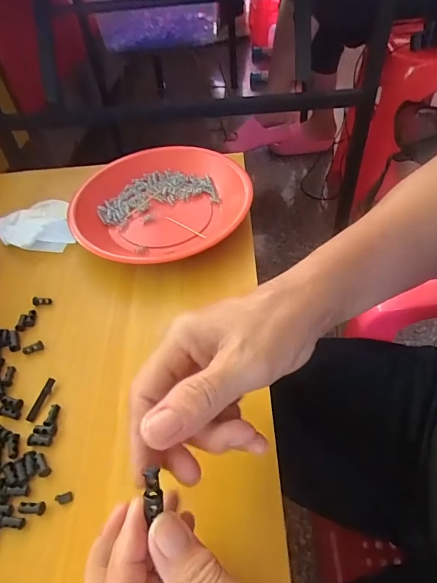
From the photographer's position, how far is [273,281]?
243 mm

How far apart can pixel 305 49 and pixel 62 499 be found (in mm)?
1237

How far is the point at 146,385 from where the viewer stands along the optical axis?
216mm

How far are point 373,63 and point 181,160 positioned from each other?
61.1 cm

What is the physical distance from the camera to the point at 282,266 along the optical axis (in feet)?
3.684

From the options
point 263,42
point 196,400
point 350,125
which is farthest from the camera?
point 263,42

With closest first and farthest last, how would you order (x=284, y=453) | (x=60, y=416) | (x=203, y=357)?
1. (x=203, y=357)
2. (x=60, y=416)
3. (x=284, y=453)

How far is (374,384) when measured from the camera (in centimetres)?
39.8

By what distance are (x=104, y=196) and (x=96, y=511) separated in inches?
13.15

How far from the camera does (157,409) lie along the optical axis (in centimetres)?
19.2

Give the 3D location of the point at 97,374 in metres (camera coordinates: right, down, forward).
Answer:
(-0.101, 0.069, 0.331)

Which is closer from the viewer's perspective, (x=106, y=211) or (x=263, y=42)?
(x=106, y=211)

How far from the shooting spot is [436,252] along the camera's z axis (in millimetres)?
314

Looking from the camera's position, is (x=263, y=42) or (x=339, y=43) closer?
(x=339, y=43)

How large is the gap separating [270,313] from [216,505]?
12.0 cm

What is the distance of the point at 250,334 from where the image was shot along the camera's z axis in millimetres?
211

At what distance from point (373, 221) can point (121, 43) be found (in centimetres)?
148.4

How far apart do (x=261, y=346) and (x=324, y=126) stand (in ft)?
4.237

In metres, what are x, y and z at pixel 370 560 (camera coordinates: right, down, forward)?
(0.164, 0.290, 0.429)

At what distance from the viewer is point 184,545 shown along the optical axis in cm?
18.1

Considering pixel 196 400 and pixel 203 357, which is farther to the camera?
pixel 203 357

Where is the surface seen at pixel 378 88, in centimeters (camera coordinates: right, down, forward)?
(35.6, -45.0, 88.3)

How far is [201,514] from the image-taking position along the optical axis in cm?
23.0
